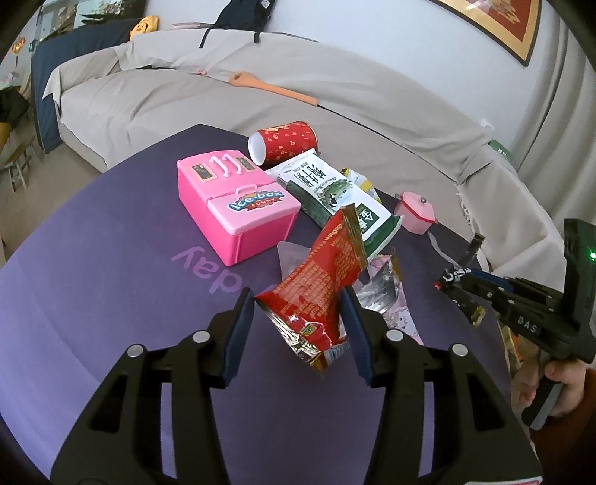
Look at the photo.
- Of point (350, 45) and the purple table at (111, 261), which has the smaller depth?
- the purple table at (111, 261)
- Locate the red snack packet and estimate the distance from the camera (mm).
- (317, 283), 112 mm
- Report the point-to-point distance between point (478, 338) and point (351, 124).
- 727 mm
- How far off is point (242, 129) from whoever took this picture?
- 477 mm
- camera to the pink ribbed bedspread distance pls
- not found
